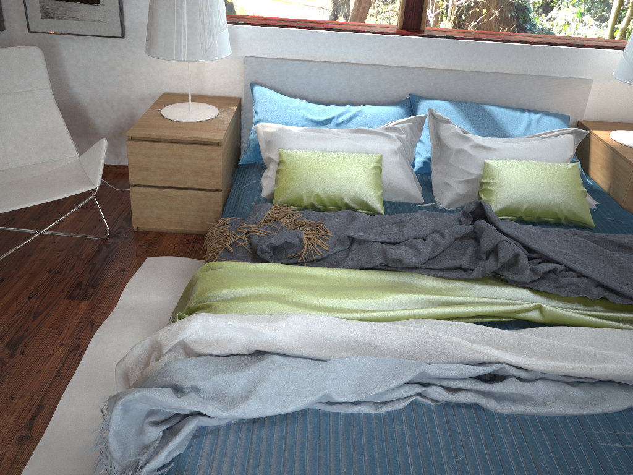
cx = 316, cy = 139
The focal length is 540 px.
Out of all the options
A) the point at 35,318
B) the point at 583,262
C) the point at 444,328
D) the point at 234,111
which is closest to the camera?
the point at 444,328

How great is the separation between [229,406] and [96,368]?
0.76m

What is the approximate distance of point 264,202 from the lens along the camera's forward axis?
2.33 metres

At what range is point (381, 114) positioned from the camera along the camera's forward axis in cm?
276

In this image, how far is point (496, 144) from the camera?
8.12ft

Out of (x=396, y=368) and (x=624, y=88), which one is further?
(x=624, y=88)

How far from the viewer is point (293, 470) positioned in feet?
3.96

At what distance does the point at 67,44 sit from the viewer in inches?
114

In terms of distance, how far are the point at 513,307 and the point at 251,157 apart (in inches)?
56.9

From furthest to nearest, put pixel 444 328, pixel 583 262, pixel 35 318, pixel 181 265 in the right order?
pixel 181 265 > pixel 35 318 > pixel 583 262 > pixel 444 328

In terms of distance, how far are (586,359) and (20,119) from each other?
2514 mm

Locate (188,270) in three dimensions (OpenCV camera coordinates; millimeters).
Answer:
(-551, 562, 2315)

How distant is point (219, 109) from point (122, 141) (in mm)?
720

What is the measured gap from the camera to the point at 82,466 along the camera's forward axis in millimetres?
1462

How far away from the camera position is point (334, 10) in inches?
116

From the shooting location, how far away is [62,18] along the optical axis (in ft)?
9.22

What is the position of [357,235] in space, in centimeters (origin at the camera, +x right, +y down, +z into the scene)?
(14, 33, 187)

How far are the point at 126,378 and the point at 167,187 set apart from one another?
1141 millimetres

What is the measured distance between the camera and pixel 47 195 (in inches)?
87.9

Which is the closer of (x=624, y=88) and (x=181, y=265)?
(x=181, y=265)

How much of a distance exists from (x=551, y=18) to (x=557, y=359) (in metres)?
2.01

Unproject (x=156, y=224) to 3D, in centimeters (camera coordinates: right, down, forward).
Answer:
(-76, 40, 257)

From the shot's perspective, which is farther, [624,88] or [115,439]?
[624,88]
